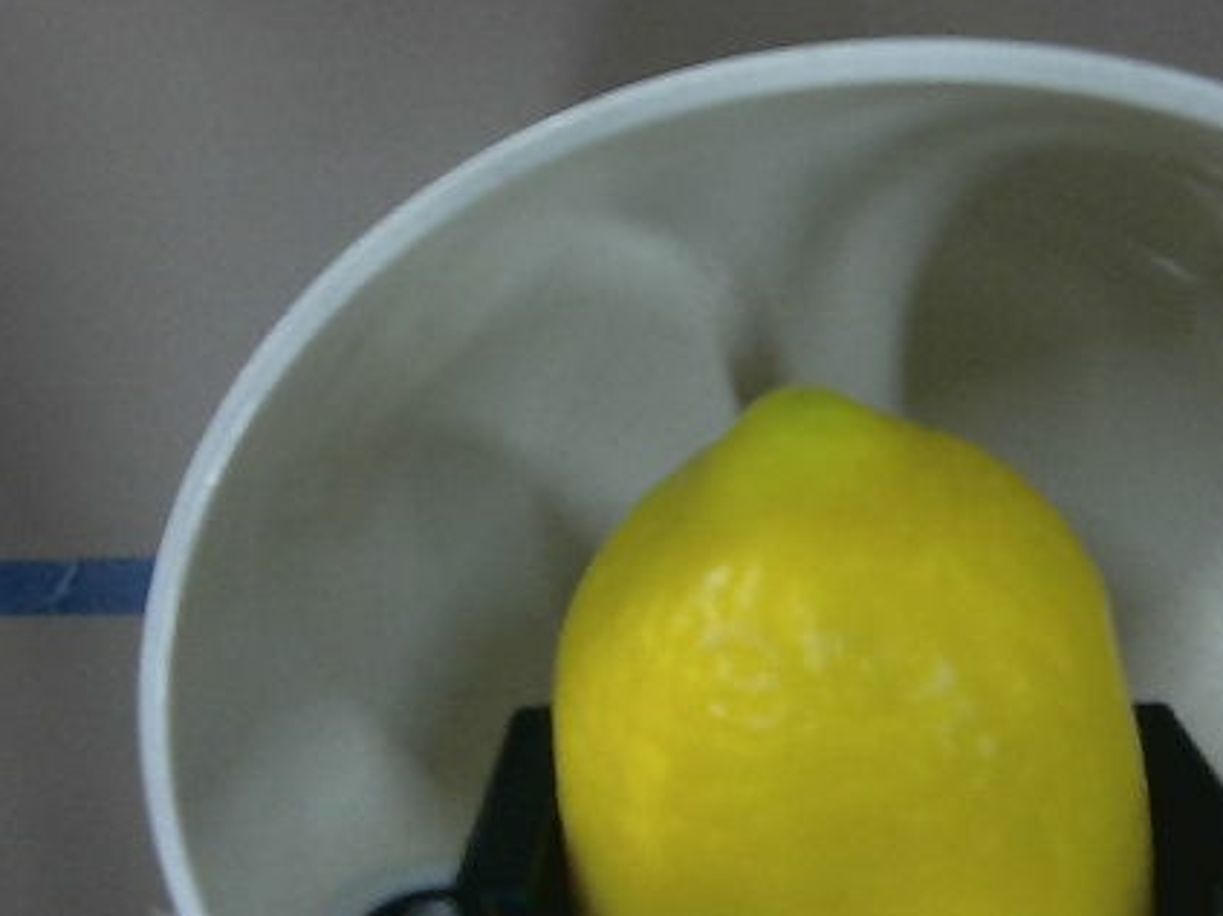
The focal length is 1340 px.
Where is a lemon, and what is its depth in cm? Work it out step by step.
Pixel: (845, 744)
Endpoints: (556, 684), (1123, 684)
Apparent size = 1123 − 556 = 567 px
Physical size ≈ 5.8 cm
Depth = focal length × physical size ÷ apparent size = 1340 × 5.8 ÷ 567 = 13.7 cm
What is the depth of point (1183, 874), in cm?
12.4
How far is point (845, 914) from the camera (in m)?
0.129
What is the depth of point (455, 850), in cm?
17.0
